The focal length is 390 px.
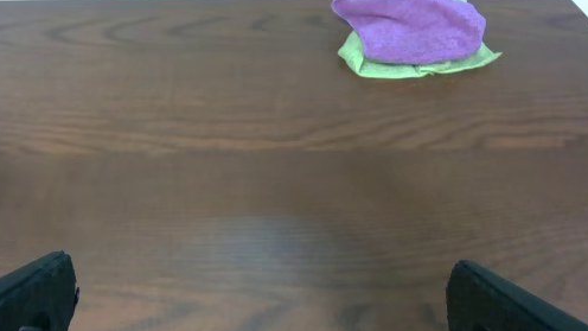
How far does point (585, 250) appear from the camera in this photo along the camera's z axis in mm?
416

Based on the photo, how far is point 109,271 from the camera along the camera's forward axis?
364 millimetres

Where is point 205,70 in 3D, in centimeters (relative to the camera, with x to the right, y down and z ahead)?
(-12.8, -13.7, 53.9)

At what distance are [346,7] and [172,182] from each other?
14.64 inches

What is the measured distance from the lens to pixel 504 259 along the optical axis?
40.4 cm

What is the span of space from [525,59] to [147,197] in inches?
22.38

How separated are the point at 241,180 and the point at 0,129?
1.052 ft

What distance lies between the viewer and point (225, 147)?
0.461m

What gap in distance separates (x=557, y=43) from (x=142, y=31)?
64.9 centimetres

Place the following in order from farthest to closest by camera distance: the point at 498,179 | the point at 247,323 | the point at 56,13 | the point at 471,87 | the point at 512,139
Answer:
the point at 56,13 > the point at 471,87 > the point at 512,139 > the point at 498,179 > the point at 247,323

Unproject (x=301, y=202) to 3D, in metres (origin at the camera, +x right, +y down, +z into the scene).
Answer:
(0.007, 0.040, 0.425)

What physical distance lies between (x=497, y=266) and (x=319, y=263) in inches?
6.85

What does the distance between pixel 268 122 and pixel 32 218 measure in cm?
28.9

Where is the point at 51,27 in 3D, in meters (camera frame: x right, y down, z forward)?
(-0.395, -0.224, 0.579)

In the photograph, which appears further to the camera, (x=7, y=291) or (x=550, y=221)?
(x=550, y=221)

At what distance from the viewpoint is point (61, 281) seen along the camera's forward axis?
85mm

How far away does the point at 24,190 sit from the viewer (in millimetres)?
407

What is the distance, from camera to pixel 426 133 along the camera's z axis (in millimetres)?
495

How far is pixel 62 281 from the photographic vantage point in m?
0.086

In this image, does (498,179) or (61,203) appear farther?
(498,179)

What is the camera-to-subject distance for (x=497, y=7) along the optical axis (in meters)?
0.673

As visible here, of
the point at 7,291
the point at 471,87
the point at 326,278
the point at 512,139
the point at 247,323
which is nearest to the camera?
the point at 7,291

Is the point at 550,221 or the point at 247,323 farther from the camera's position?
the point at 550,221
